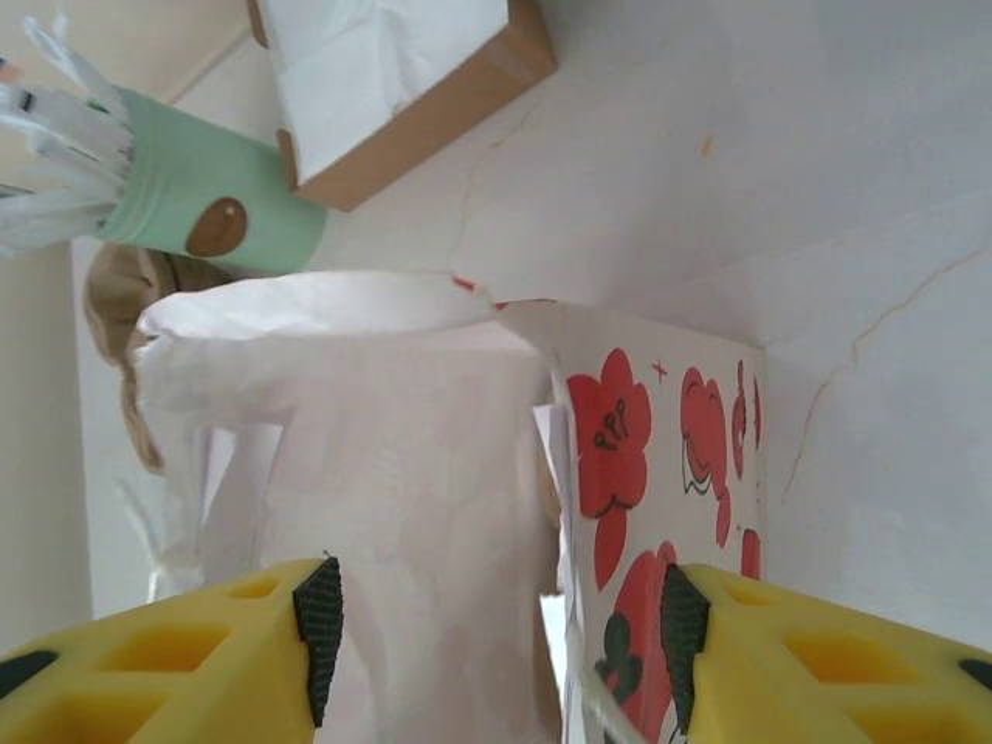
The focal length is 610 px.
> An instruction says 'move ___ from the mint green cup to reach the brown cardboard carrier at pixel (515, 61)' in the camera's view. Which word would make it wrong, right or left?
Left.
> Suppose a robot must pull the mint green cup, not push it, so it lines up with the image centre. Which side of the mint green cup should the gripper hold, right or left?
Right.
> Using the usual image convention with the origin at the top-left corner, which has a greater row index: the brown cardboard carrier or the mint green cup?
The mint green cup.
